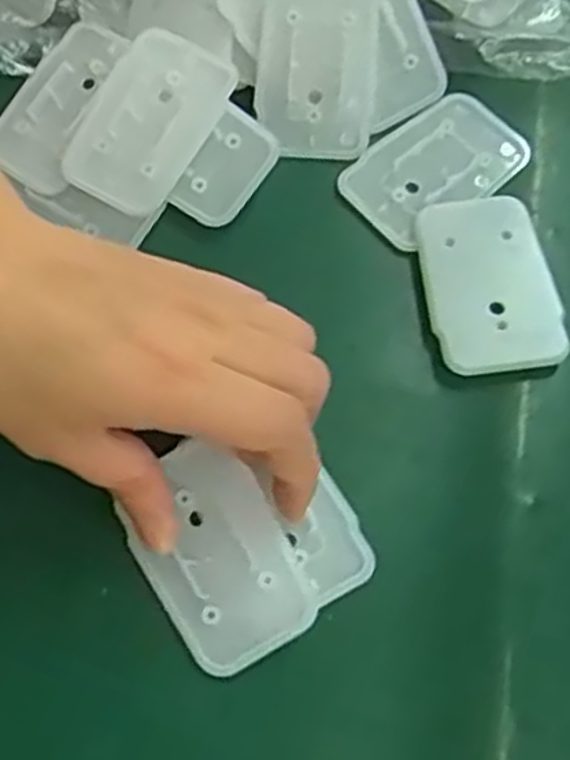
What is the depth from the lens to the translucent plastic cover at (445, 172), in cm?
34.7
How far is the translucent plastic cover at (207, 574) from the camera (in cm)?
29.2
